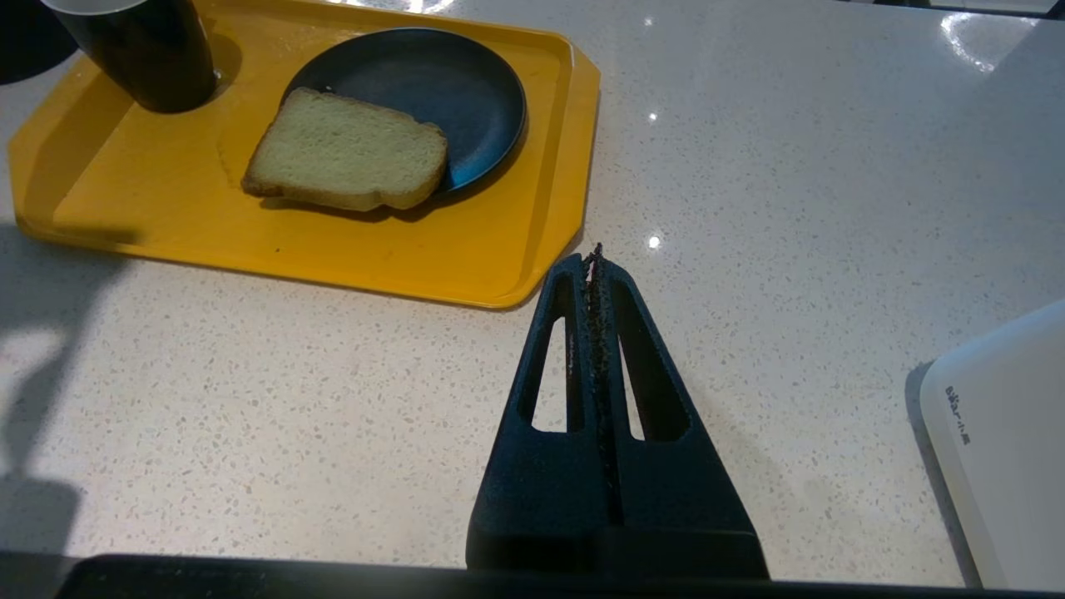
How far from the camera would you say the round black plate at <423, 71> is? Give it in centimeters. about 48.1 centimeters
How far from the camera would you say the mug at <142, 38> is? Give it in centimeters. about 39.8 centimeters
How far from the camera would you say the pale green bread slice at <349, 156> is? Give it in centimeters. about 39.7 centimeters
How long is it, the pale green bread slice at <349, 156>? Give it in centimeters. about 13.8 centimeters
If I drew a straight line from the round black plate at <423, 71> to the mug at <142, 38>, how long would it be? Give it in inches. about 8.2 inches
